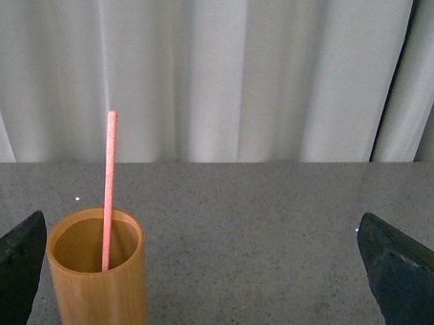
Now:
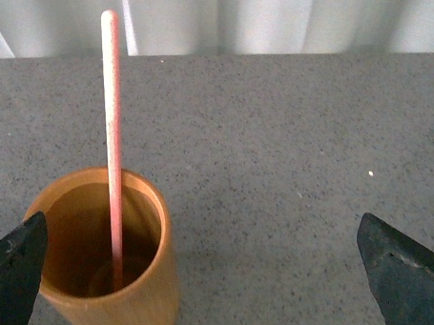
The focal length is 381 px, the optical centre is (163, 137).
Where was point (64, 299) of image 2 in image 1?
[78, 273]
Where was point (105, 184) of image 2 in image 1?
[101, 218]
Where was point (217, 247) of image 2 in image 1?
[175, 291]
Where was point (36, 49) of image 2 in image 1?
[34, 156]
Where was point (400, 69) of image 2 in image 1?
[306, 172]
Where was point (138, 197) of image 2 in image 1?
[122, 228]
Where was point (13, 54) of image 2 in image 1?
[15, 160]
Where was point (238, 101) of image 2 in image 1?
[191, 193]
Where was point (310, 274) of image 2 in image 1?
[244, 306]
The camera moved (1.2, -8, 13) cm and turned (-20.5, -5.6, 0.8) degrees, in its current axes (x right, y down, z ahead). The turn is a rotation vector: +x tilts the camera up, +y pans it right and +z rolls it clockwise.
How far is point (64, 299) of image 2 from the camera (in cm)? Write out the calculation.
Same point in image 1: (78, 273)
Lens distortion: small
Corrected for the turn = (78, 273) rotated by (20.5, 5.6, -0.8) degrees = (121, 131)
Shift in y = 131 - 299 = -168 px
Pixels from centre = 131 - 137 = -6 px
Depth = (focal length * move down - pixels from centre * move ahead) / shift = (381 * (-8) - (-6) * 13) / (-168) = (-3048 - (-78)) / (-168) = -2970 / (-168) = 17.7 cm
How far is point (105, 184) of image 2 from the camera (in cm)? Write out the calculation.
Same point in image 1: (101, 218)
Lens distortion: small
Corrected for the turn = (101, 218) rotated by (20.5, 5.6, -0.8) degrees = (140, 80)
Shift in y = 80 - 184 = -104 px
Pixels from centre = 80 - 137 = -57 px
Depth = (focal length * move down - pixels from centre * move ahead) / shift = (381 * (-8) - (-57) * 13) / (-104) = (-3048 - (-741)) / (-104) = -2307 / (-104) = 22.2 cm
